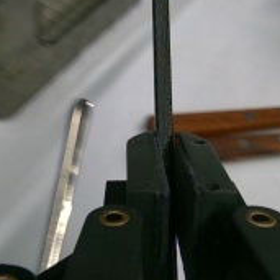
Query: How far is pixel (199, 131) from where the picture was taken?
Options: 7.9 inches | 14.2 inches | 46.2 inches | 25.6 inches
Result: 7.9 inches
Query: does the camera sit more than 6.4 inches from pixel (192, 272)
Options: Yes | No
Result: No
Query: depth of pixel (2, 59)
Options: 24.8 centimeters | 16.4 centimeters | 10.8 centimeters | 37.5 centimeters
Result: 16.4 centimeters
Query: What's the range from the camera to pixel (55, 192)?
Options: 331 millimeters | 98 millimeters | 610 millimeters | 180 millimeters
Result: 180 millimeters
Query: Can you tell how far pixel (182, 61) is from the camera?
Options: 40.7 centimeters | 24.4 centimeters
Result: 24.4 centimeters
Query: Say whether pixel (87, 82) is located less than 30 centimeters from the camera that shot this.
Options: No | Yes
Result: Yes
